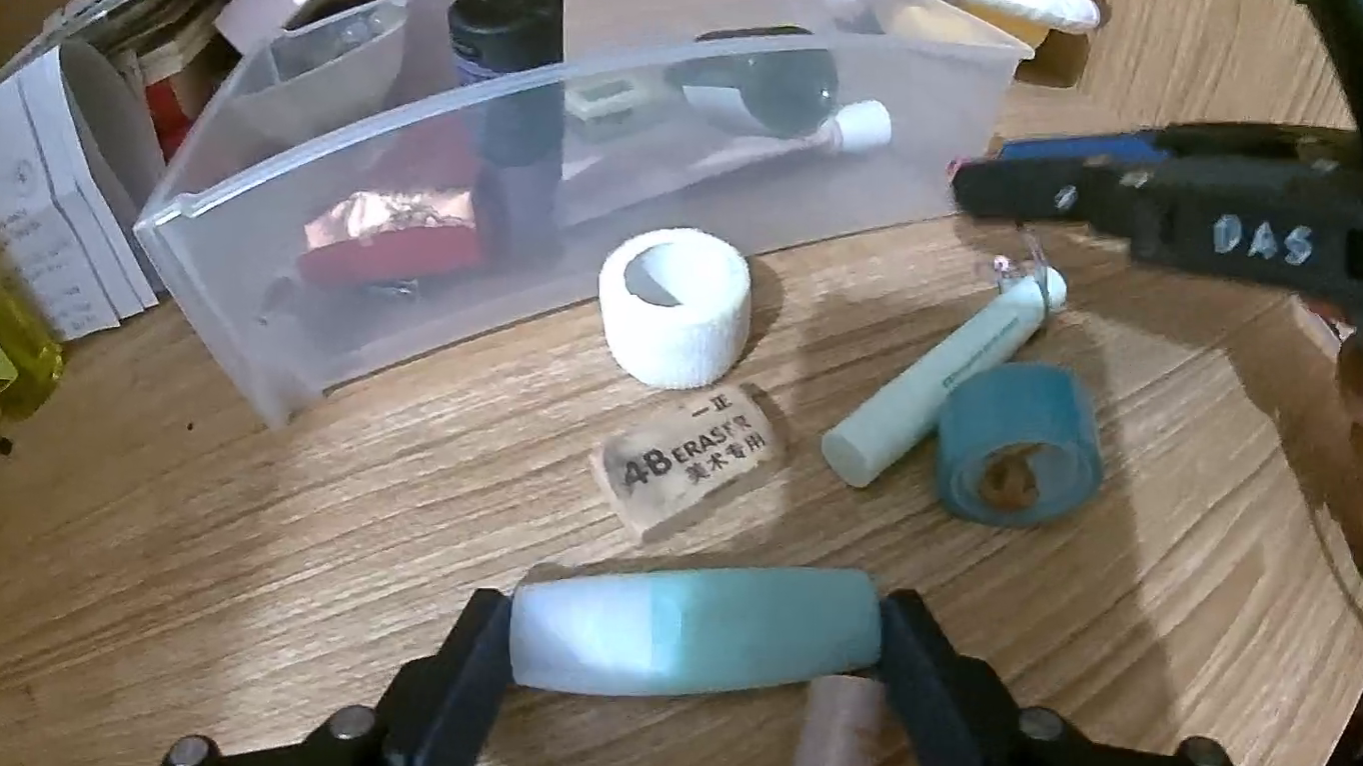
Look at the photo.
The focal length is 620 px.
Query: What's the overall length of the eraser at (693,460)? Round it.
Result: ~0.04 meters
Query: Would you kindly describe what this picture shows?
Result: A gripper is over a wooden table with a white roll, a worn eraser, a pale green stick and a blue tape roll on it, in front of a translucent plastic bin of assorted items, with a black arm marked "DAS" at the right.
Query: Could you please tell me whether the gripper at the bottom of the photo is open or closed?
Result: The gripper's jaws are apart, with a pale blue-green object between them.
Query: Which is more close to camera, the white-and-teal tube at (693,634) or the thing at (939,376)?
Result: the white-and-teal tube
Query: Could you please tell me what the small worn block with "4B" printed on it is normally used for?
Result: It is normally used for rubbing out pencil marks.
